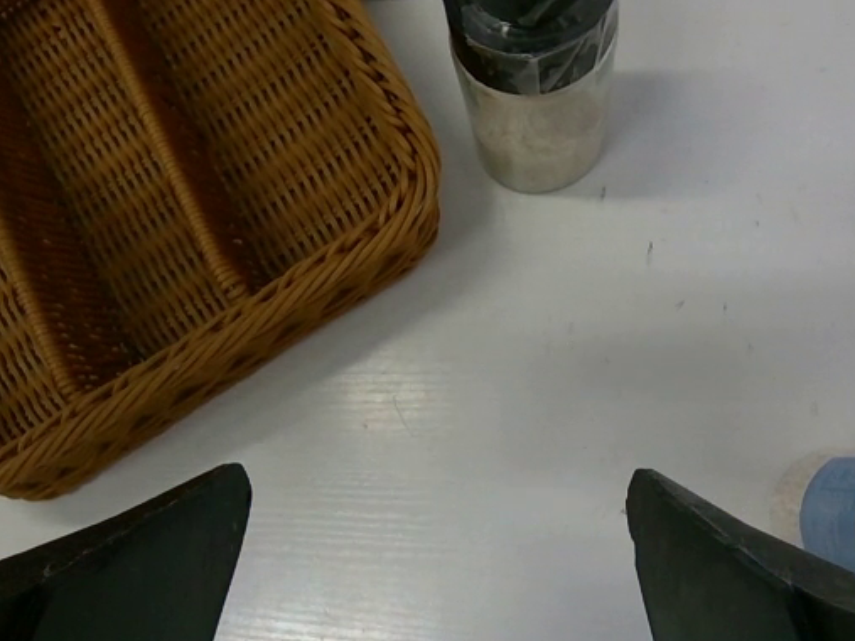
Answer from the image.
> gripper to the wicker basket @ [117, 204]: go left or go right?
left
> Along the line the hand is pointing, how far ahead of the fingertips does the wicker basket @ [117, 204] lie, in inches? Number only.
8.8
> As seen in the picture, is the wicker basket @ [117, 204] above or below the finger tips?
above
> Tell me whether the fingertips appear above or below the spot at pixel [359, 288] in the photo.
below
